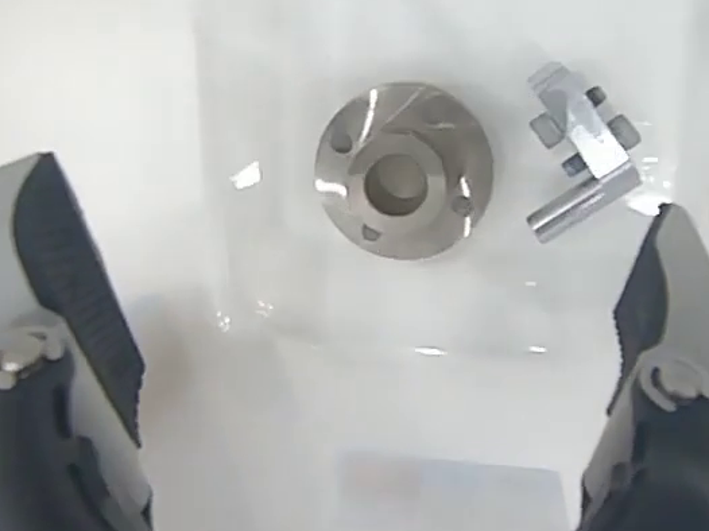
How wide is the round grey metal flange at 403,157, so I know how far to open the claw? Roughly 52 mm
